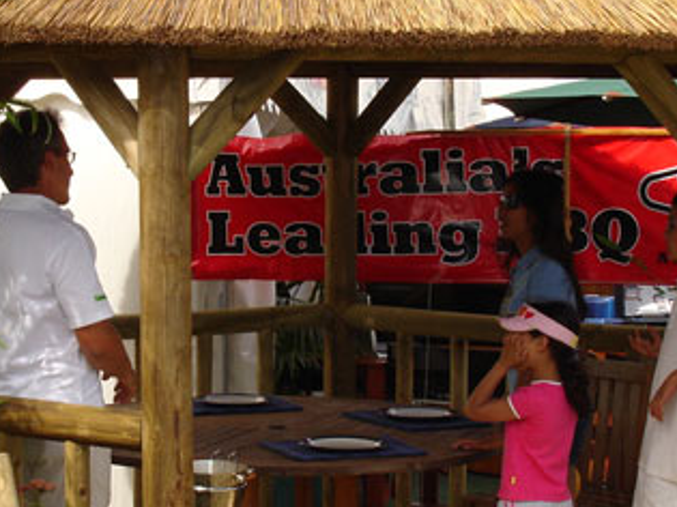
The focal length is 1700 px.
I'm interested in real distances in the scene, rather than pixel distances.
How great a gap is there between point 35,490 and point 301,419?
183 centimetres

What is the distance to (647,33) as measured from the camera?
524cm

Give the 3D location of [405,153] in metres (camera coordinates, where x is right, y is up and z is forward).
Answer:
(0.36, 0.55, 9.36)

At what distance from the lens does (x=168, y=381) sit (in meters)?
5.04

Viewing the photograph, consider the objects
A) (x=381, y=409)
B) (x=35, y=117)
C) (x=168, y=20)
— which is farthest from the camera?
(x=381, y=409)

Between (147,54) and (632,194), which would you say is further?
(632,194)

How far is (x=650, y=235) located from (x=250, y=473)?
446 cm

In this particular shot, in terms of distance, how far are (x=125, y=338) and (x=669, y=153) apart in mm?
3205

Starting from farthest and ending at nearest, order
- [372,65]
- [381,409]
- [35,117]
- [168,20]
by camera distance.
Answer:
[372,65] > [381,409] > [35,117] > [168,20]

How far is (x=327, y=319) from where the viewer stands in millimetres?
8903

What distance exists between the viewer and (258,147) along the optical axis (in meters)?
9.45

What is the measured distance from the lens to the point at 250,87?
17.2 ft

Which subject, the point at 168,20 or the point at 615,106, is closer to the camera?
the point at 168,20

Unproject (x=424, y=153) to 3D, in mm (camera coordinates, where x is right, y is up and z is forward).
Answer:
(470, 546, 9366)

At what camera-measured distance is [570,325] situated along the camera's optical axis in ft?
19.5

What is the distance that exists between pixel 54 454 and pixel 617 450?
2.73 meters

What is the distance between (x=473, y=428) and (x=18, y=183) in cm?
216

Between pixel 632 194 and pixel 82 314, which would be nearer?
pixel 82 314

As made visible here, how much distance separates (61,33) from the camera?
4.88 meters

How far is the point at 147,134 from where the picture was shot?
5.04m

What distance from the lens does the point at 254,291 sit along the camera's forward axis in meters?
9.39

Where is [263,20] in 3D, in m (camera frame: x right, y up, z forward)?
(-0.22, 0.67, 4.92)

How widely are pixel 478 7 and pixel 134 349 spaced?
399cm
